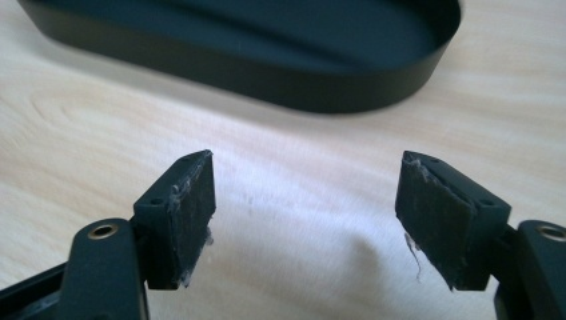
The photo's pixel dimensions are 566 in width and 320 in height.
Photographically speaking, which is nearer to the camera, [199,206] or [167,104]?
[199,206]

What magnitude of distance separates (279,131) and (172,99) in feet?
0.207

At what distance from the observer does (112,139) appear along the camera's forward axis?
144 millimetres

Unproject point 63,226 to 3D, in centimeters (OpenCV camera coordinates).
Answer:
(-9.0, 2.7, 11.8)

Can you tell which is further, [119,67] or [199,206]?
[119,67]

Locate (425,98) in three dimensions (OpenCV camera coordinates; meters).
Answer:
(0.081, -0.035, 0.164)

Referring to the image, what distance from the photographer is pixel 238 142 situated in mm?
144

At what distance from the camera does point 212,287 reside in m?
0.106

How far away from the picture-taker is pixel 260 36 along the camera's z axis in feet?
0.618

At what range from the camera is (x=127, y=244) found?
5.9cm

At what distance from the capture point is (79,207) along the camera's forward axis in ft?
0.403

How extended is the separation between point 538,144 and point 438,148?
0.172 ft

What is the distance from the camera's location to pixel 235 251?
114 millimetres

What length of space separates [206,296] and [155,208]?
5.5 cm

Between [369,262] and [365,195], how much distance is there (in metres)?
0.029

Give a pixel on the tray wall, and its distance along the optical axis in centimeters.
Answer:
[314,96], 14.3 centimeters

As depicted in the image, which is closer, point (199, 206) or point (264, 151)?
point (199, 206)

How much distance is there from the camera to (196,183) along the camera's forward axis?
0.267 feet
